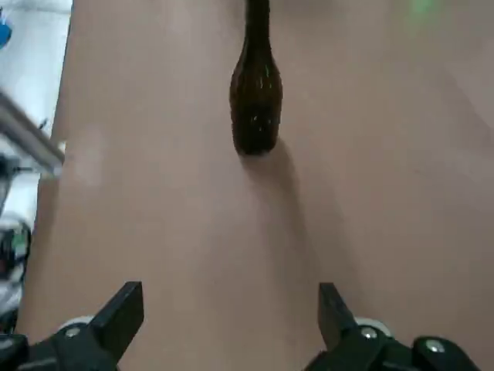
Gripper-to-bottle alignment offset, please. (Unit: mm) -> right 14 mm, up 147 mm
How far away does the bottle sit from the point where this was shot (mm)? -> 450 mm
